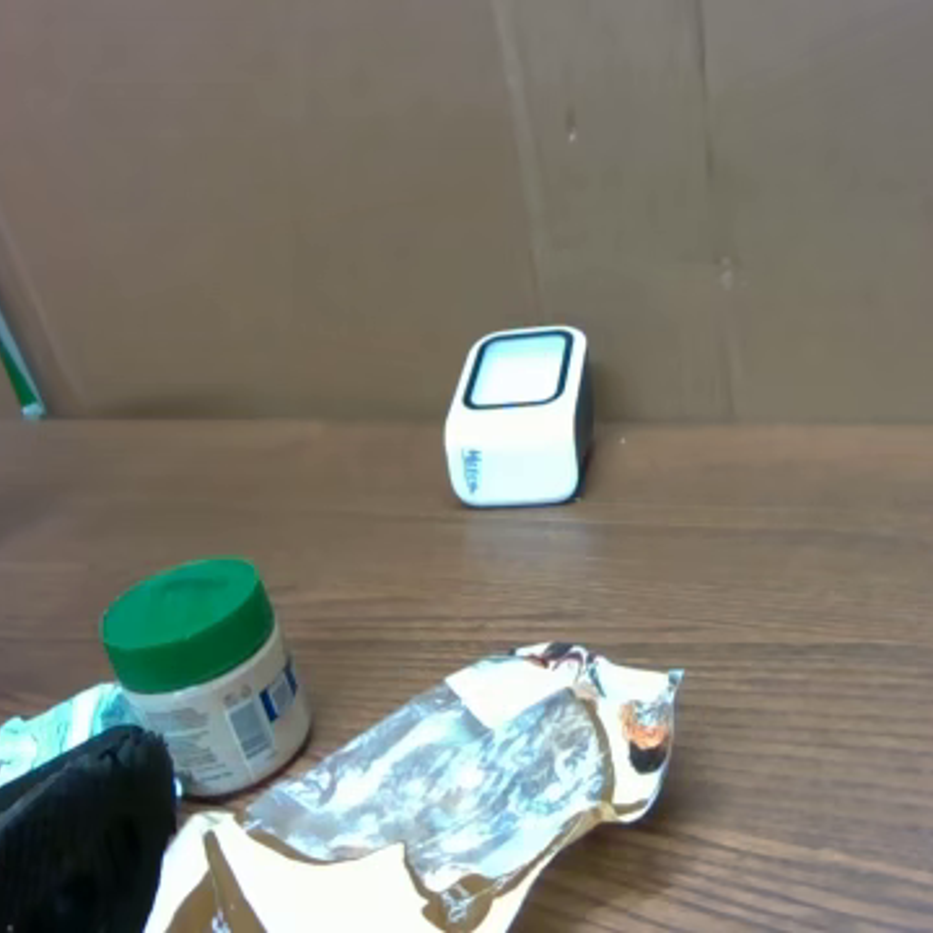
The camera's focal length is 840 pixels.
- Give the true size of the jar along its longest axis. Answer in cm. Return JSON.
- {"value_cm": 10.0}
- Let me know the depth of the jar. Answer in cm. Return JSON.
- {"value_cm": 32.9}
